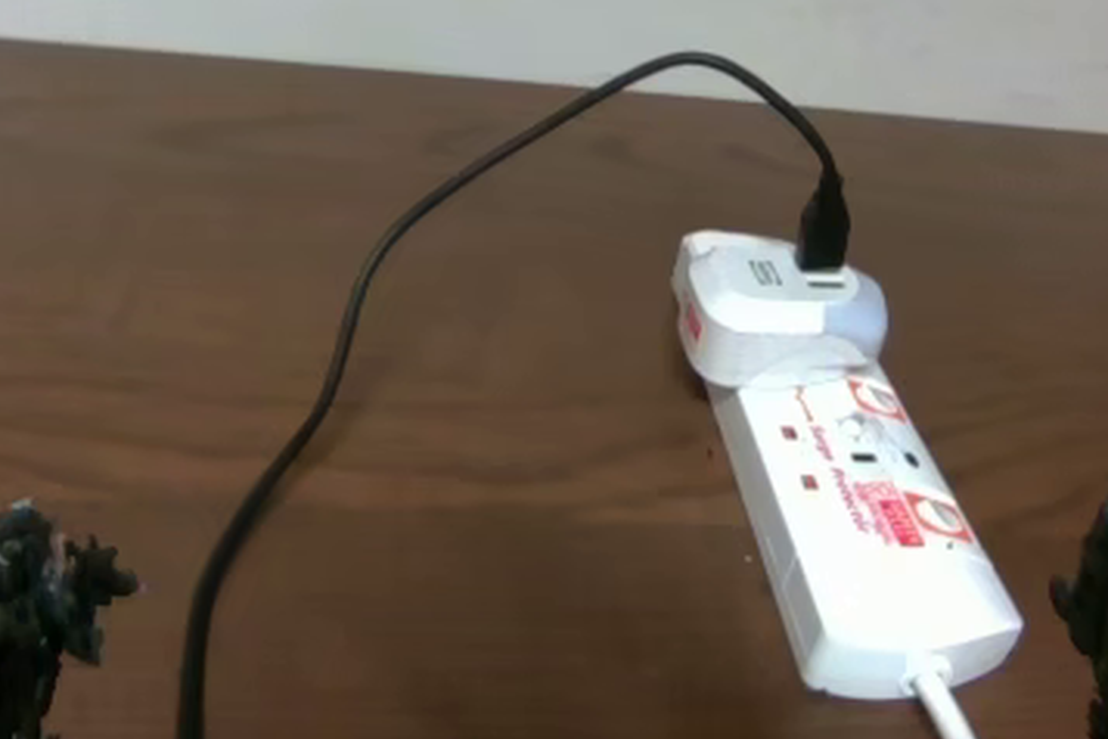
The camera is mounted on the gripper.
* **the socket strip seen at column 870, row 504 width:** 6.4 cm.
* **viewer distance to the socket strip seen at column 870, row 504:** 30.9 cm.
